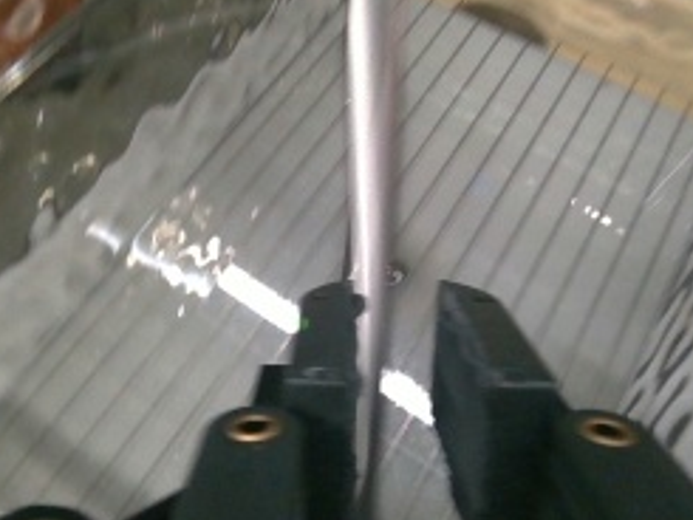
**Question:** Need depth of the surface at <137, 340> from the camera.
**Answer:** Somewhere near 17.6 cm.

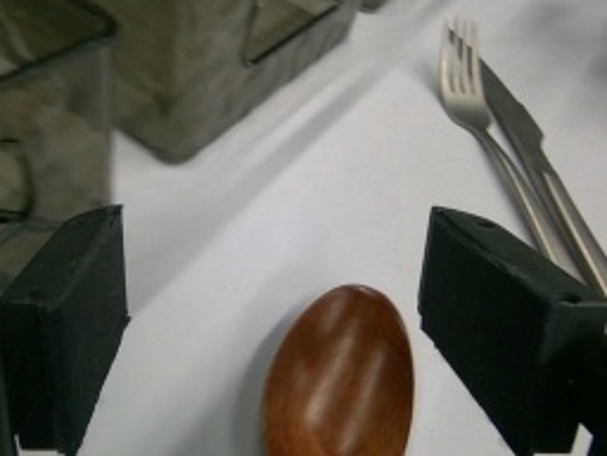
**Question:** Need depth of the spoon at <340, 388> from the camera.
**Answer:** Somewhere near 14.5 cm.

